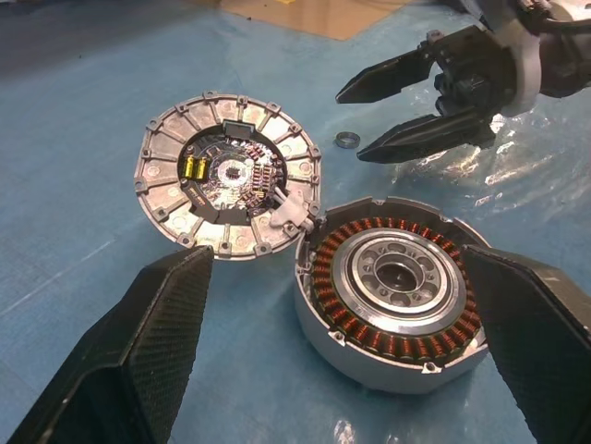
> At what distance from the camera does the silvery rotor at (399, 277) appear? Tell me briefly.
The depth is 6.5 inches.
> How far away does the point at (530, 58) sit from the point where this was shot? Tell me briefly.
8.1 inches from the camera.
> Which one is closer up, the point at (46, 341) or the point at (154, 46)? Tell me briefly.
Looks like the point at (46, 341).
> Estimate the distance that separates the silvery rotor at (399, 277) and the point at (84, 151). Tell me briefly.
9.9 inches
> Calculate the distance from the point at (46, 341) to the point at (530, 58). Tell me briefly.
11.6 inches or so.
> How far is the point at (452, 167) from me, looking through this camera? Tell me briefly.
The camera is 11.0 inches from the point at (452, 167).
